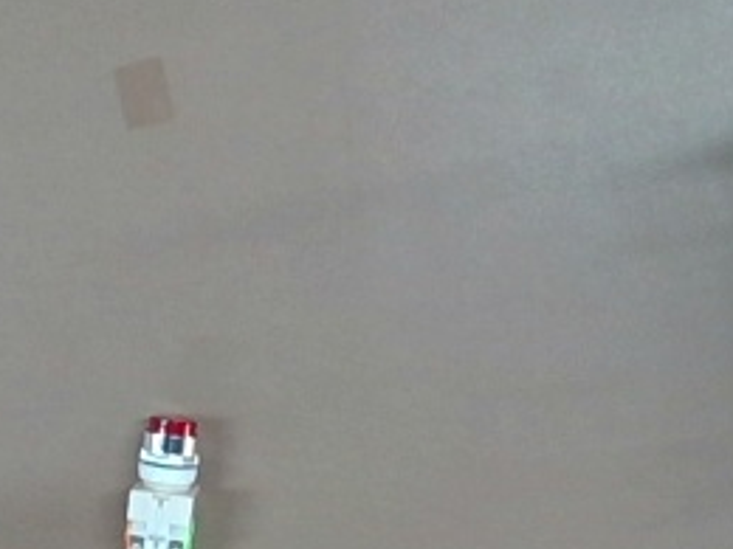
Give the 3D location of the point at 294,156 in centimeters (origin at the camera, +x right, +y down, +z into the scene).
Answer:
(-3.5, -5.5, 53.2)

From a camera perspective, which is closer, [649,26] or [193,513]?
[193,513]

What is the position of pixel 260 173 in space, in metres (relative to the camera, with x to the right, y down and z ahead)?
(-0.051, -0.047, 0.531)

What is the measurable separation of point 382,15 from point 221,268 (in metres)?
0.139

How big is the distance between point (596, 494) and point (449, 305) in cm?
11.9

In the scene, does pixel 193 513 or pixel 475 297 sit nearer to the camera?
pixel 193 513

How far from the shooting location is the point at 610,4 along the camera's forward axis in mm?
542

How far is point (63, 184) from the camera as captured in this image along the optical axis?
0.524m

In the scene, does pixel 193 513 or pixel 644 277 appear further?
pixel 644 277

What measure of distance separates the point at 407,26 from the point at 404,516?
9.19 inches

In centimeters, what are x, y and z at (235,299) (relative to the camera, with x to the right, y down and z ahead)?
(-6.4, 1.3, 53.0)

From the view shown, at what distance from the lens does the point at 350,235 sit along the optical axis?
534mm

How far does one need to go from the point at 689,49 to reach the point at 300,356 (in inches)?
9.07

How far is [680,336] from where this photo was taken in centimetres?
54.5

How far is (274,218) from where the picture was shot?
0.531 meters

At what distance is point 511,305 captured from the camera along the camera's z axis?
0.539 m

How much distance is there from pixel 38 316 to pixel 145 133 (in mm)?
102

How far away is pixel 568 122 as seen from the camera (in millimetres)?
541

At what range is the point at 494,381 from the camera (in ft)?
1.768

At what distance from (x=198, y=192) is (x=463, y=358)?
150 millimetres

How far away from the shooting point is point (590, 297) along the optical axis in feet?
1.778
